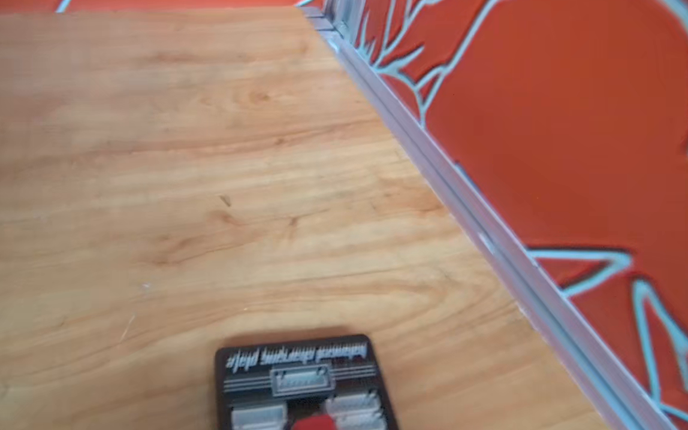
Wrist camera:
| the spot at pixel (477, 308) distance to camera | 23 cm |
| distance between the spot at pixel (228, 369) and the spot at pixel (565, 200) | 26 cm |
| deeper of the spot at pixel (658, 127) and the spot at pixel (370, 58) | the spot at pixel (370, 58) |
| the spot at pixel (658, 127)–the spot at pixel (370, 58) distance | 29 cm |
| depth to the spot at pixel (228, 369) | 15 cm |
| depth of the spot at pixel (565, 200) | 31 cm |
| lens-to-spot at pixel (285, 338) distance | 19 cm |
| the spot at pixel (326, 263) depth estimate | 22 cm |
